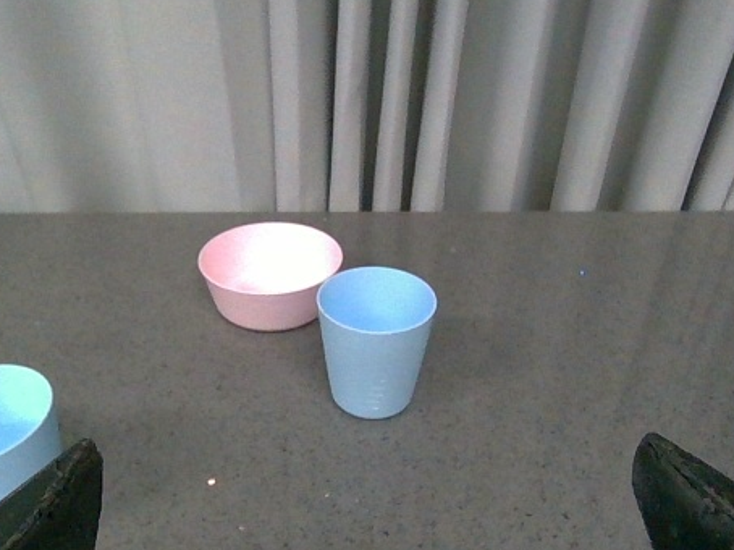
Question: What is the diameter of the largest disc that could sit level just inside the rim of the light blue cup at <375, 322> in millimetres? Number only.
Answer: 74

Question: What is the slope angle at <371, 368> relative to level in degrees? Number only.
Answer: 84

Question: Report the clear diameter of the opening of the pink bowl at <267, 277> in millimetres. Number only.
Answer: 109

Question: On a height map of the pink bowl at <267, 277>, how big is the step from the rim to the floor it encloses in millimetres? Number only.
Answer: 41

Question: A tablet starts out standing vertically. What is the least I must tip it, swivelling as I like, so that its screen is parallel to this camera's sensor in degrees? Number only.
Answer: 31

